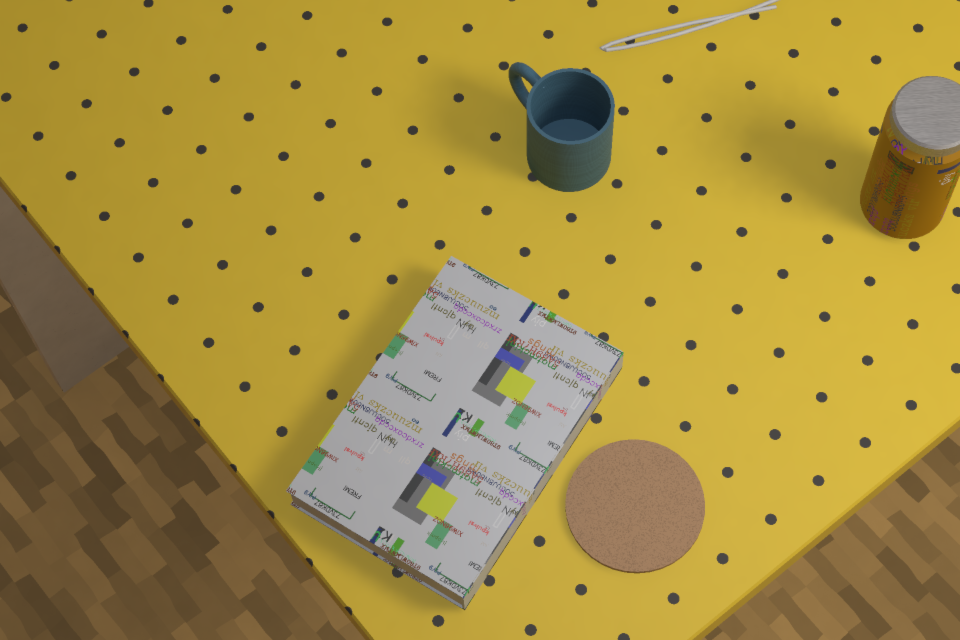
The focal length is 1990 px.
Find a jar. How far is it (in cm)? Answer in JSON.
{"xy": [914, 159], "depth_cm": 143.0}
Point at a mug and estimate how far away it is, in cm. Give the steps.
Pixel: (566, 118)
Edges: (557, 70), (583, 189)
Apparent size = √((583 - 557)² + (189 - 70)²) = 122 px
True size ≈ 9.7 cm
Distance from the camera = focal length × true size / apparent size = 1990 × 9.7 / 122 = 158.2 cm
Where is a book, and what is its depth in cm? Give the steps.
Pixel: (456, 431)
Edges: (373, 554), (535, 303)
Apparent size = √((535 - 373)² + (554 - 303)²) = 299 px
True size ≈ 22.4 cm
Distance from the camera = focal length × true size / apparent size = 1990 × 22.4 / 299 = 149.1 cm
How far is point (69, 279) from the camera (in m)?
2.192
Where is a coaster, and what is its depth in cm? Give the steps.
Pixel: (635, 506)
Edges: (565, 506), (704, 506)
Apparent size = 704 - 565 = 139 px
True size ≈ 10.1 cm
Distance from the camera = focal length × true size / apparent size = 1990 × 10.1 / 139 = 144.6 cm
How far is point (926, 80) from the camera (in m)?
1.434
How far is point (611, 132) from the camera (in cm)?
152.5
